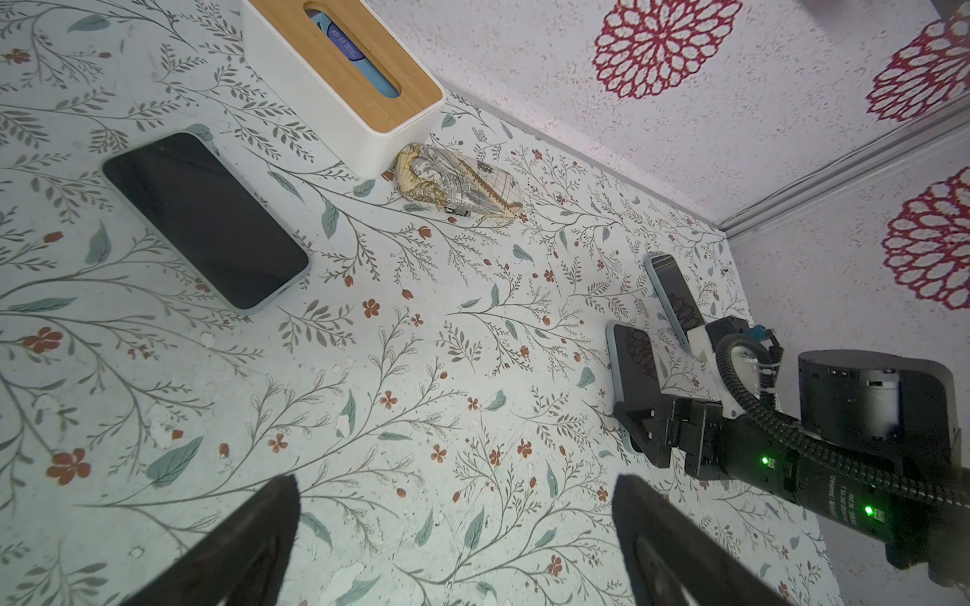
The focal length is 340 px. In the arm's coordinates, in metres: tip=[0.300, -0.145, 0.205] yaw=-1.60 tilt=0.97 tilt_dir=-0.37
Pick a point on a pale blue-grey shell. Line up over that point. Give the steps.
Pale blue-grey shell: at (205, 220)
Where the gripper would land: (346, 474)
Error right in the image ≈ -0.131 m
Error up in the image ≈ 0.170 m
Image right, in the arm's axes = (cos(yaw), sin(yaw)) = (cos(-1.60), sin(-1.60)) = (-0.029, -1.000)
Image up, in the arm's axes = (-sin(yaw), cos(yaw)) = (1.000, -0.029)
Move = error right × image right + error up × image up = -0.131 × (-0.029, -1.000) + 0.170 × (1.000, -0.029) = (0.174, 0.126) m
New position = tip + move = (0.300, -0.145) + (0.174, 0.126) = (0.474, -0.019) m
Distance to move = √(0.174² + 0.126²) = 0.215 m
Already lined up (within 0.02 m)? 0.215 ≥ 0.02, so no
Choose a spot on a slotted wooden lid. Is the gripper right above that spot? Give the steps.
Slotted wooden lid: at (342, 78)
Where the gripper would land: (346, 474)
Error right in the image ≈ -0.055 m
Error up in the image ≈ 0.310 m
Image right, in the arm's axes = (cos(yaw), sin(yaw)) = (cos(-1.60), sin(-1.60)) = (-0.029, -1.000)
Image up, in the arm's axes = (-sin(yaw), cos(yaw)) = (1.000, -0.029)
Move = error right × image right + error up × image up = -0.055 × (-0.029, -1.000) + 0.310 × (1.000, -0.029) = (0.312, 0.046) m
New position = tip + move = (0.300, -0.145) + (0.312, 0.046) = (0.612, -0.099) m
Distance to move = √(0.312² + 0.046²) = 0.315 m
Lined up (within 0.02 m)? 0.315 ≥ 0.02, so no
